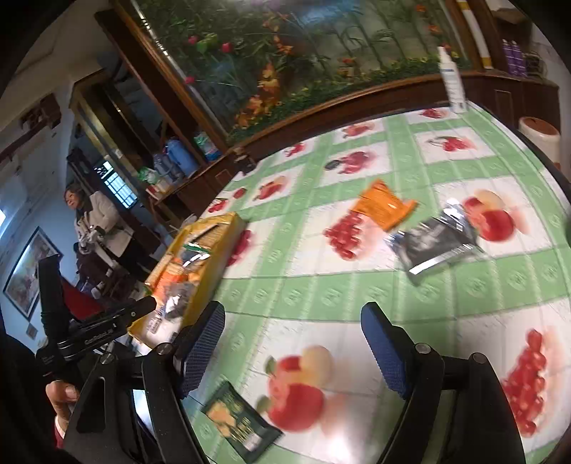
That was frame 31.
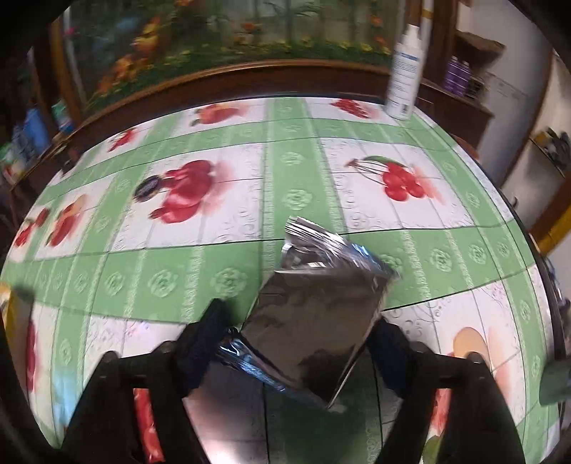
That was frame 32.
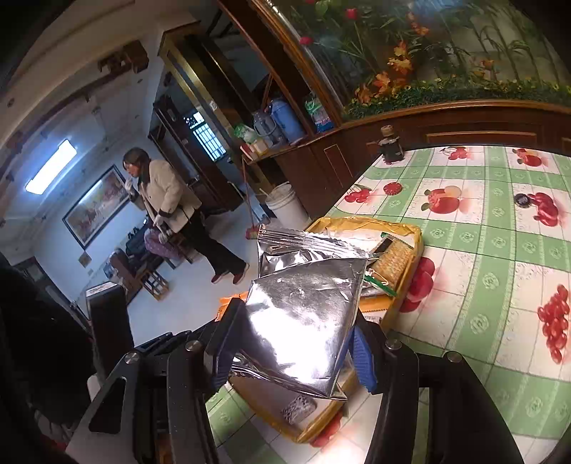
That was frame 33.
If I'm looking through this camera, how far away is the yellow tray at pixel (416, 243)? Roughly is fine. 24 cm.
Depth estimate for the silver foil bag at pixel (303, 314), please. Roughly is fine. 10 cm.
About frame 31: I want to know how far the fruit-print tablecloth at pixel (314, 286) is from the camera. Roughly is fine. 25 cm.
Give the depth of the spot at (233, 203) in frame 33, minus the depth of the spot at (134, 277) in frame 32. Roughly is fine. 358 cm.
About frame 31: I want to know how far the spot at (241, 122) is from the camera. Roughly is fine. 132 cm.
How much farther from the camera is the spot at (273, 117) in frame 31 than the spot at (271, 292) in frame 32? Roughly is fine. 111 cm.
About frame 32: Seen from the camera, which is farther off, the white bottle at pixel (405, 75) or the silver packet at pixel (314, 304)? The white bottle.
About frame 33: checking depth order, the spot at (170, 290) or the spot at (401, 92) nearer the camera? The spot at (401, 92).
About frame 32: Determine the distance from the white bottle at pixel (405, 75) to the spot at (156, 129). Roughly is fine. 40 cm.
